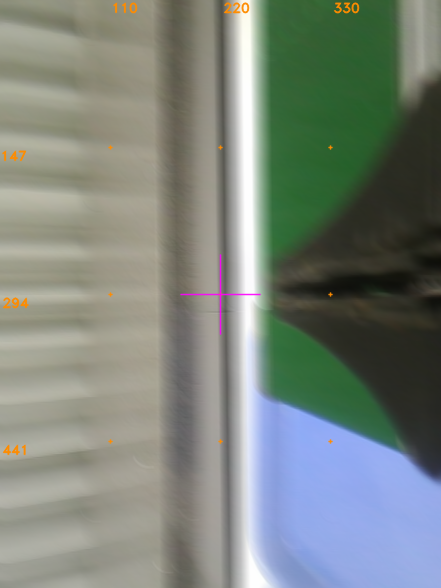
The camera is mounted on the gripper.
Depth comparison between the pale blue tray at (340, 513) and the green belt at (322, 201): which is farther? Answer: the pale blue tray
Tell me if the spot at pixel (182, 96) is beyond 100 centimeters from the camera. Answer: no
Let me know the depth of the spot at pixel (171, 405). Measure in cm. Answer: around 53.2 centimeters
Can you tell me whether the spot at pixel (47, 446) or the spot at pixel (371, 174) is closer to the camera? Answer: the spot at pixel (371, 174)
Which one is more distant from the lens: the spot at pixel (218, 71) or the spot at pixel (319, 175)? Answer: the spot at pixel (218, 71)
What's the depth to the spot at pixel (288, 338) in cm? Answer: around 34.3 centimeters
